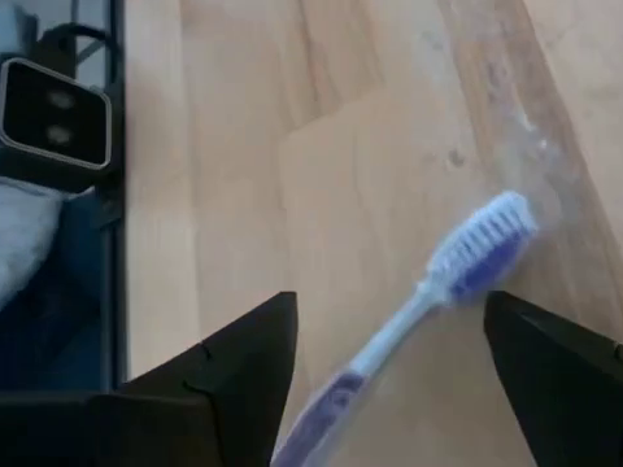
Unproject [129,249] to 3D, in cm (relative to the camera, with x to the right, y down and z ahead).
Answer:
(-8.1, 0.7, 19.6)

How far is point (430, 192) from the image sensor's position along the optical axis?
11.9 centimetres

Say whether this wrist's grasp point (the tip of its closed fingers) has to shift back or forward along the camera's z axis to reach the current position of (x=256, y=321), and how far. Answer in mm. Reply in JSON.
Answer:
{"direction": "back", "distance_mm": 22}

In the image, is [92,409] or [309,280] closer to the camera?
[92,409]

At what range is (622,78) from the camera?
3.76 inches

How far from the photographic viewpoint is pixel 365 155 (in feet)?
0.439

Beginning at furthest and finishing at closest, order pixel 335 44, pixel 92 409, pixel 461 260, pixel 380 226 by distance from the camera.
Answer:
pixel 335 44 → pixel 380 226 → pixel 461 260 → pixel 92 409

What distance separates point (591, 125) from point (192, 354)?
10.4 cm

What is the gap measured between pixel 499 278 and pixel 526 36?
67mm

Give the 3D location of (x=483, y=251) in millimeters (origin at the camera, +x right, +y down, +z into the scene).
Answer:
(44, 4, 103)

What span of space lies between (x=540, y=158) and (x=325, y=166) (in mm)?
67

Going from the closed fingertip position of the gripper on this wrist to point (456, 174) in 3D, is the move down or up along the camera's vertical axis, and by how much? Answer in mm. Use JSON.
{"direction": "up", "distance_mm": 36}

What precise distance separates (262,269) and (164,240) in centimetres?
5.6

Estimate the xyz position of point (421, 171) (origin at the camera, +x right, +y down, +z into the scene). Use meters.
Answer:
(0.033, -0.018, 0.122)

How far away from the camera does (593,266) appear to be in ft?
0.305

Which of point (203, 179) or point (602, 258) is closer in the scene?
point (602, 258)

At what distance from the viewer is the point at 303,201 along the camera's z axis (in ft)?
0.476

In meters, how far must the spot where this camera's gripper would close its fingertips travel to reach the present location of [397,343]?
0.016

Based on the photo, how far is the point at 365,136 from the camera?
0.135m

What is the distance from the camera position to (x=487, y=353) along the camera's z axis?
10.4 cm

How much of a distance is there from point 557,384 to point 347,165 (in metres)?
0.089

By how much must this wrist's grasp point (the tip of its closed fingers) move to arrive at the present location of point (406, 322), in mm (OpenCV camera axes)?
(6, 6, 8)

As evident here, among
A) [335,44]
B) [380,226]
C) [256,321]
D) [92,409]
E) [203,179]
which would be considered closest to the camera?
[92,409]

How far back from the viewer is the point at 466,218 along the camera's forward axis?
0.368 feet

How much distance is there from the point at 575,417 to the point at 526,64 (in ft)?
0.295

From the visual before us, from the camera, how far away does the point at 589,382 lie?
6.2 cm

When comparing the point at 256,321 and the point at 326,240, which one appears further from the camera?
the point at 326,240
